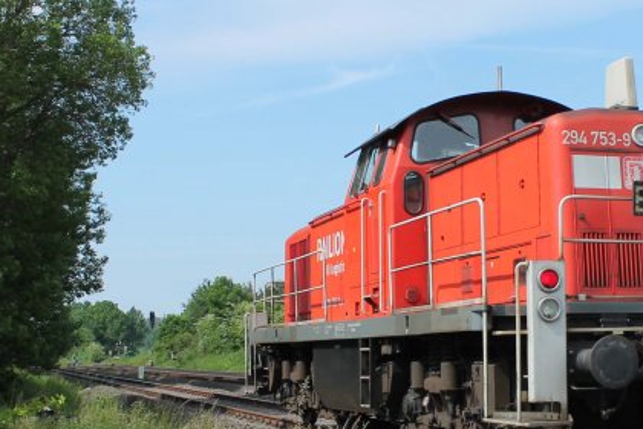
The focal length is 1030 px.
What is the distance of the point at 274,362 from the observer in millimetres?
18232

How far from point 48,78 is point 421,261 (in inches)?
475

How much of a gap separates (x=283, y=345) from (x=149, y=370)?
114ft

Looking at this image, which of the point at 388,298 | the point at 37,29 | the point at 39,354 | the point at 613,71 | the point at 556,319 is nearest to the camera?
the point at 556,319

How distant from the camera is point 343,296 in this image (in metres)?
14.0

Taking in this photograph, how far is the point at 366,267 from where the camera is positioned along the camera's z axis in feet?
42.1

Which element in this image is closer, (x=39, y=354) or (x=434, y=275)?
(x=434, y=275)

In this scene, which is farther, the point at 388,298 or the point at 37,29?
the point at 37,29

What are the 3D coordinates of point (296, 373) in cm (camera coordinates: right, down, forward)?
(-38, 256, 1676)

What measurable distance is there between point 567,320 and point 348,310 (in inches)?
215

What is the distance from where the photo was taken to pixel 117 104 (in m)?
25.9

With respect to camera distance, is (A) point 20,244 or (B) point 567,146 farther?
(A) point 20,244

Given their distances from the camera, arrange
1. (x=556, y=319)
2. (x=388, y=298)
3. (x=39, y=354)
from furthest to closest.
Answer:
(x=39, y=354)
(x=388, y=298)
(x=556, y=319)

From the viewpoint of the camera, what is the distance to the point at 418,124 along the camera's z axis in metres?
12.0

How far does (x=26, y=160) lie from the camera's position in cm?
2266

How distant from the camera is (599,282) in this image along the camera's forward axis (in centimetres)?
917

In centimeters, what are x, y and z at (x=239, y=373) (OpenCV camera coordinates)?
(-315, 630, 4157)

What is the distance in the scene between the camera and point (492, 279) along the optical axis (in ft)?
33.9

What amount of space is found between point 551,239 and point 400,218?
3058mm

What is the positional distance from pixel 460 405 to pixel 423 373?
2.34 feet

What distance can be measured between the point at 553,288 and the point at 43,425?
10.4 meters

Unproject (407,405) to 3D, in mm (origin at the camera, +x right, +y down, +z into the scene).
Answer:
(981, 2156, 11572)

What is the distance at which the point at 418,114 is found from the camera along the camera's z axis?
11890mm
